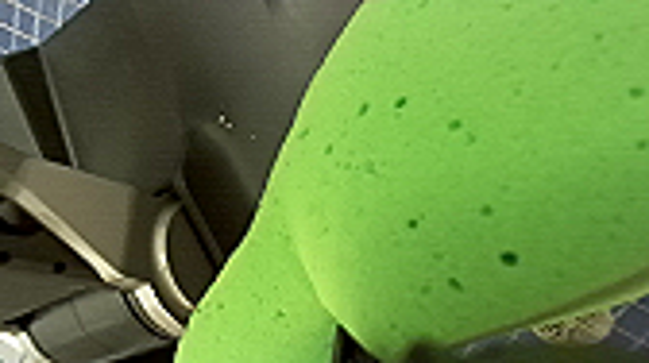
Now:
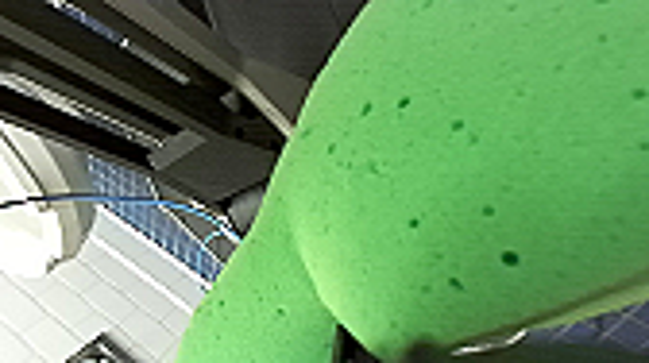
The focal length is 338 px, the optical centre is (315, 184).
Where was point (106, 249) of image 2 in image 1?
out of view
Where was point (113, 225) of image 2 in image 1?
out of view
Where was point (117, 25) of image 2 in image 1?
out of view
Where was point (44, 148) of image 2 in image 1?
out of view
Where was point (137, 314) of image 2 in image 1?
out of view
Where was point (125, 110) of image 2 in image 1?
out of view
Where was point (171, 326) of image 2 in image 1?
out of view
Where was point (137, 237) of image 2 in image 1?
out of view
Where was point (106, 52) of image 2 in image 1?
out of view
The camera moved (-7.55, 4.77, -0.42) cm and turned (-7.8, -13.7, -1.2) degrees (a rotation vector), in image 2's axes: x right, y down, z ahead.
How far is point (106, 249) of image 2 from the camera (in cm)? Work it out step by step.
Same point in image 1: out of view, so can't triangulate
Depth by eye: about 105.0 cm
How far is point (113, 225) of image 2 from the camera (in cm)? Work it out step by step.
Same point in image 1: out of view, so can't triangulate
Depth by eye: about 113.4 cm
